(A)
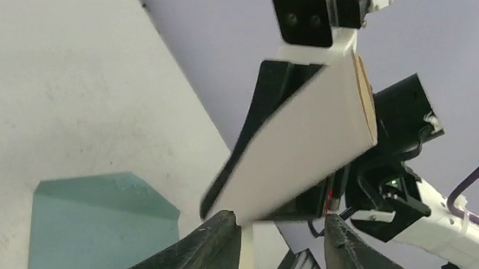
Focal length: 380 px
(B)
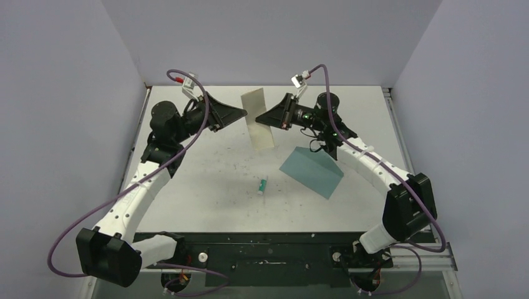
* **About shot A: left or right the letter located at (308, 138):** right
